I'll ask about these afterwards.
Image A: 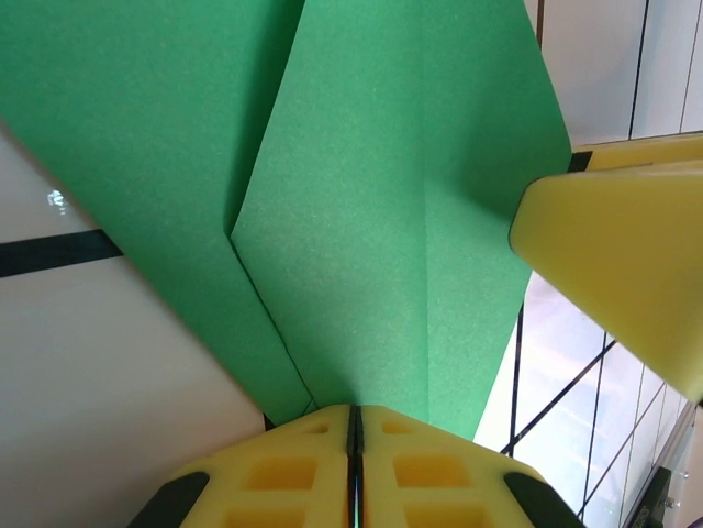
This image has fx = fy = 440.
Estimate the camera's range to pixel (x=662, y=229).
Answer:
About 6.4 cm.
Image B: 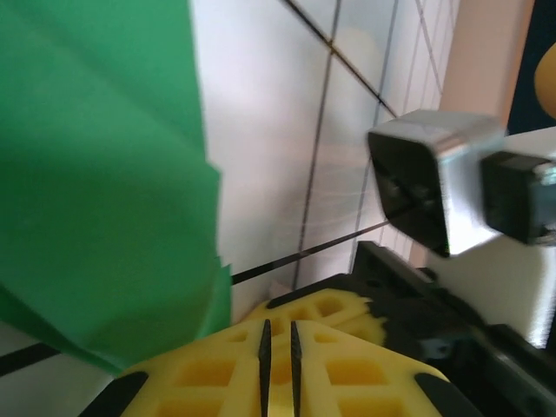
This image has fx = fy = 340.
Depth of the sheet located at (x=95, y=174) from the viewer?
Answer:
The depth is 6.9 cm.
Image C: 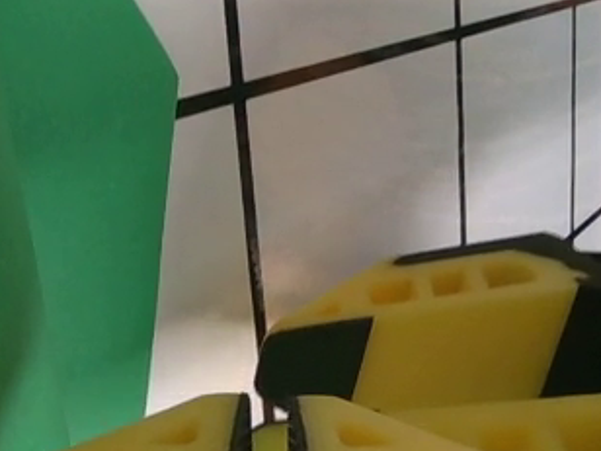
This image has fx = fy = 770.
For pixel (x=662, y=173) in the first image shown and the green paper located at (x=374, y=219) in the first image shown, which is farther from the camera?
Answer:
The green paper located at (x=374, y=219) in the first image shown.
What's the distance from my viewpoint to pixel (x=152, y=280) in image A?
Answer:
That's 6.2 cm.
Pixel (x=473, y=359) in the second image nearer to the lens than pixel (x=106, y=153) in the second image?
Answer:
no
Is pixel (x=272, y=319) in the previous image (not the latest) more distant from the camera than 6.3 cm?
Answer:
yes
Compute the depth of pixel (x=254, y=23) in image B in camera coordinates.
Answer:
Pixel (x=254, y=23) in image B sits about 10.7 cm away.
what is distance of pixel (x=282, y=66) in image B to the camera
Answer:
The camera is 12.6 cm from pixel (x=282, y=66) in image B.
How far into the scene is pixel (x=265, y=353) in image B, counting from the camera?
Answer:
7.6 cm, roughly.
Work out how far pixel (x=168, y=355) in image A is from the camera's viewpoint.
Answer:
Its depth is about 6.6 cm.
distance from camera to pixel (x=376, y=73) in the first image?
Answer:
Pixel (x=376, y=73) in the first image sits about 7.9 cm away.
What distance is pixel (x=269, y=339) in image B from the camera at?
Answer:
8.5 cm from the camera.
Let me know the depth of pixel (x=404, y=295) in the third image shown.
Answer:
Looks like 16.6 cm.
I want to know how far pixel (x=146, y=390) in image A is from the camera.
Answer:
I'd estimate 6.4 cm.
